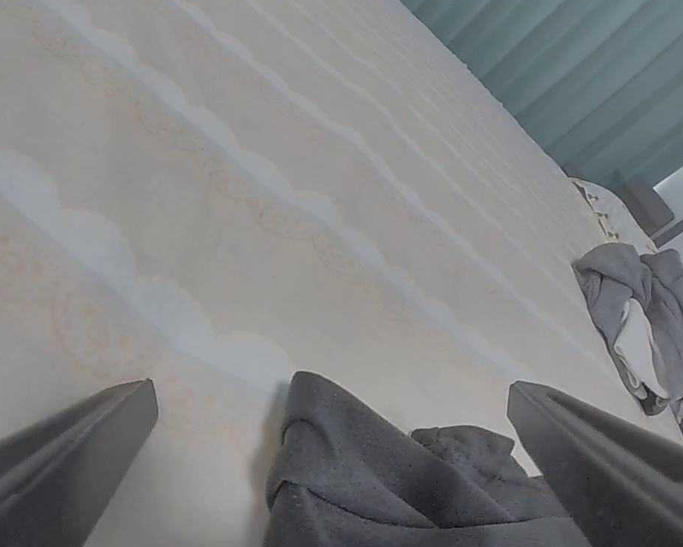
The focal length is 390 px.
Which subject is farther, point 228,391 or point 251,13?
point 251,13

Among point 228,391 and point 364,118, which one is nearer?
point 228,391

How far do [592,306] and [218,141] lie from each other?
46.3 centimetres

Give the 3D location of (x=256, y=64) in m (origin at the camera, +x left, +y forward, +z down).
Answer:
(0.048, 0.193, -0.116)

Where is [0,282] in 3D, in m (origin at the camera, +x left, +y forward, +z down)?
(0.079, 0.072, 0.005)

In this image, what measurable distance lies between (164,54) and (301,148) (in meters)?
0.08

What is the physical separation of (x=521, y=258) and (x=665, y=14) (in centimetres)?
150.9

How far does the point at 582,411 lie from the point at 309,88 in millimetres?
217

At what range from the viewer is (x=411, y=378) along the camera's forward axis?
0.506ft

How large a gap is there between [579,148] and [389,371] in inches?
67.16

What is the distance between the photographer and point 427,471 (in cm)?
11.0

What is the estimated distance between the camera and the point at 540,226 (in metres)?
0.46

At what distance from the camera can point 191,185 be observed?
0.12 m

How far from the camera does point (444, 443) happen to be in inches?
5.16

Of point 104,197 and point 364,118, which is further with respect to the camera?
point 364,118

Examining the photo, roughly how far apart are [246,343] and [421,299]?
0.10m

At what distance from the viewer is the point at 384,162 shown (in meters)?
0.24

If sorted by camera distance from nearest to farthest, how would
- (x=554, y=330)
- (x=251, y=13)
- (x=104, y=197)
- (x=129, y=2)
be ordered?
(x=104, y=197)
(x=129, y=2)
(x=251, y=13)
(x=554, y=330)

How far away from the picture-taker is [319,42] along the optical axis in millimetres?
280

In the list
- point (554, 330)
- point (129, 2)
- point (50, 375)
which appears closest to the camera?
point (50, 375)

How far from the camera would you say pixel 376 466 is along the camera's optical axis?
10.7 cm

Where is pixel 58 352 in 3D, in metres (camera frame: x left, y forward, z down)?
(0.064, 0.076, 0.020)

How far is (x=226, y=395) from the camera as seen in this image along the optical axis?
10.1cm
